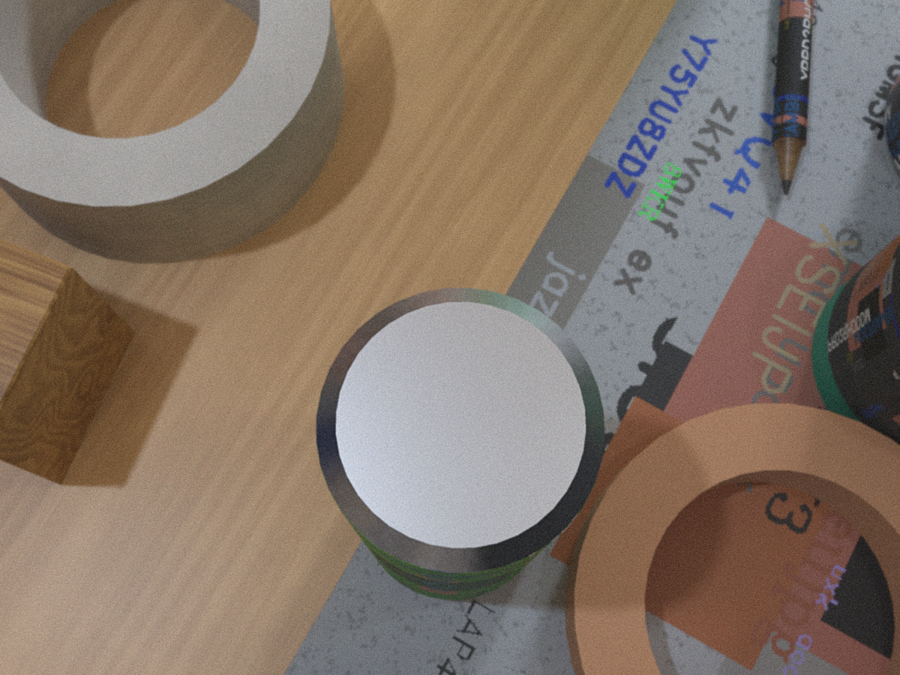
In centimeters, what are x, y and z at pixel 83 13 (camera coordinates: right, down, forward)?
(-11.9, -10.5, 37.2)

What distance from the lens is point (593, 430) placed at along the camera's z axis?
0.681ft

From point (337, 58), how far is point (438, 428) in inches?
6.91

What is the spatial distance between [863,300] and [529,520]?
0.490 feet

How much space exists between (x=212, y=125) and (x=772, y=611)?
0.209 meters

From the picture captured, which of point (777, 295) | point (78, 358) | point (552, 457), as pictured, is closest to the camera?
point (552, 457)

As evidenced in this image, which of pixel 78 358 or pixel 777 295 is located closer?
pixel 78 358

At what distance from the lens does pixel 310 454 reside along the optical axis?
1.113 ft

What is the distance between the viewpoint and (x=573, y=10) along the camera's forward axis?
1.241 ft

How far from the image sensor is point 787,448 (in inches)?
12.47

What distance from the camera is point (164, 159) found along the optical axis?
31.1cm

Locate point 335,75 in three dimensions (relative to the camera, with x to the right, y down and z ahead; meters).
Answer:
(-0.034, -0.079, 0.344)

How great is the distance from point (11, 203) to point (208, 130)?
8.6 centimetres

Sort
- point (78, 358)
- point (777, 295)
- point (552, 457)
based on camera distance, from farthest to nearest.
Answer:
point (777, 295)
point (78, 358)
point (552, 457)

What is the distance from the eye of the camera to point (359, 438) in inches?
8.07

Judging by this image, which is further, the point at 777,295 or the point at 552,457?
the point at 777,295

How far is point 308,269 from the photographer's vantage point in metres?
0.354

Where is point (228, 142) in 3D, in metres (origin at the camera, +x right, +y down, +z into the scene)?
(-0.060, -0.053, 0.313)

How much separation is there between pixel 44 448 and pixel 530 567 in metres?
0.140

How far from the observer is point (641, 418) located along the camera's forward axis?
1.126 feet

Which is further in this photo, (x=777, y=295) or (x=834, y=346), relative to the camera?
(x=777, y=295)

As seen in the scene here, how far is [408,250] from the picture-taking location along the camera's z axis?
1.168ft

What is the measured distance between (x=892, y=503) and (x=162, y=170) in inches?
8.61
